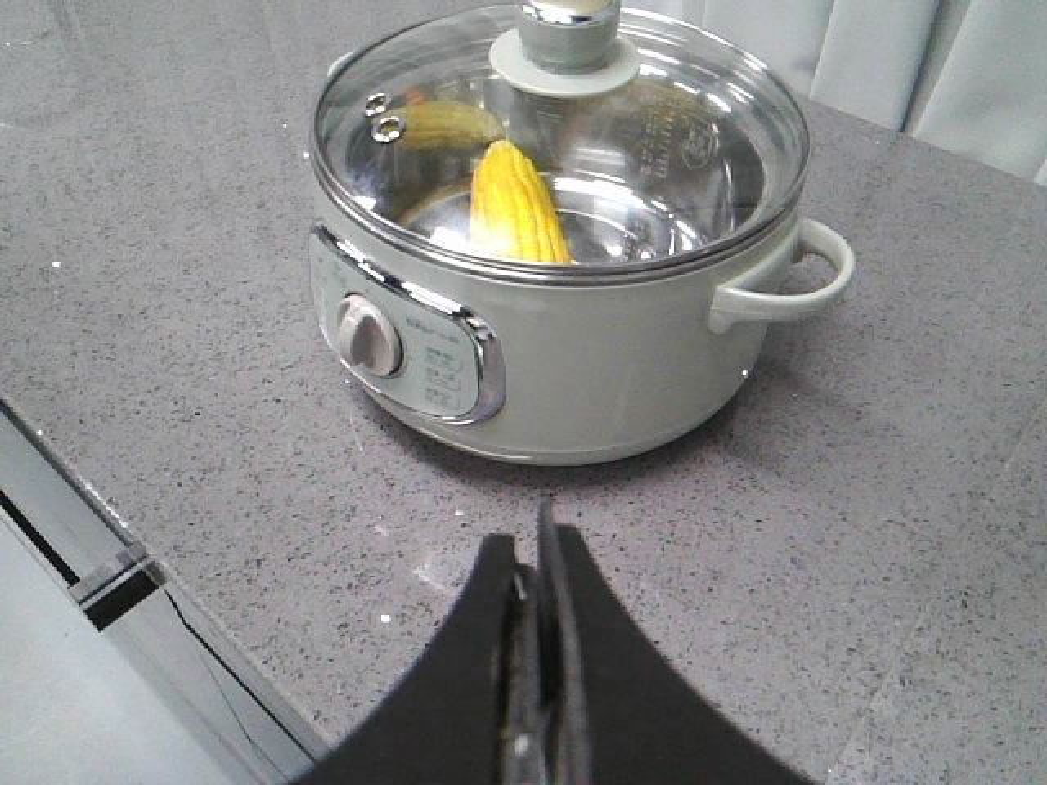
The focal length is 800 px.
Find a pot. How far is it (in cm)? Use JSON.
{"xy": [619, 89], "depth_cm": 36.2}
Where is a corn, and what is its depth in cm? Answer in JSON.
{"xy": [514, 224], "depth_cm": 41.6}
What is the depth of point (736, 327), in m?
0.36
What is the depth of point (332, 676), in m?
0.34
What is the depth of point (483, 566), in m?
0.10
